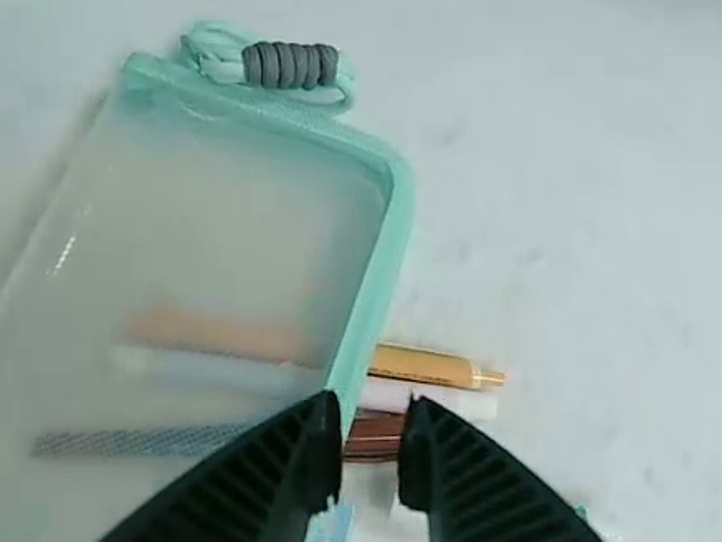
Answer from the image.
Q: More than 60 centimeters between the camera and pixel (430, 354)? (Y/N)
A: N
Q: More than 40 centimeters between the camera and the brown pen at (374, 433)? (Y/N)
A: N
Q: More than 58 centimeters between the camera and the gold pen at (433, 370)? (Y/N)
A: N
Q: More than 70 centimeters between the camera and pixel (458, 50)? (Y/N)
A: N
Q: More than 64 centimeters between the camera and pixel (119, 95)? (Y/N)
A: N
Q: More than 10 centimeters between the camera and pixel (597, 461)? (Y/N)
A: Y
